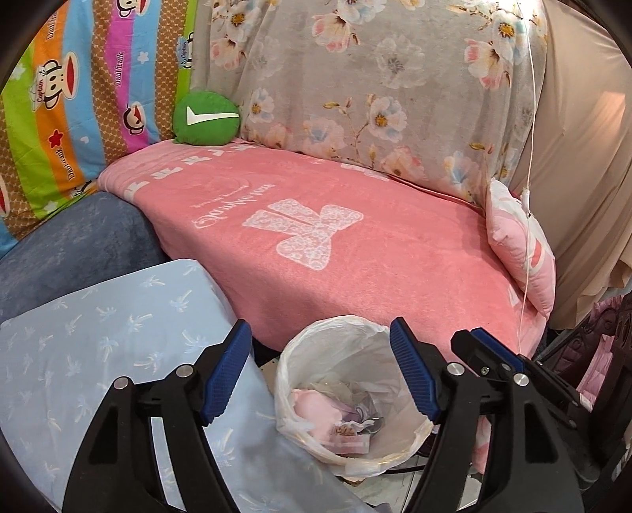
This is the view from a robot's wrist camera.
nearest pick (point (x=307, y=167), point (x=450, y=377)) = Point (x=450, y=377).
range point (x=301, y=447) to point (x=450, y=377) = 9.8 inches.
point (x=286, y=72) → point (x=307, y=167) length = 17.7 inches.
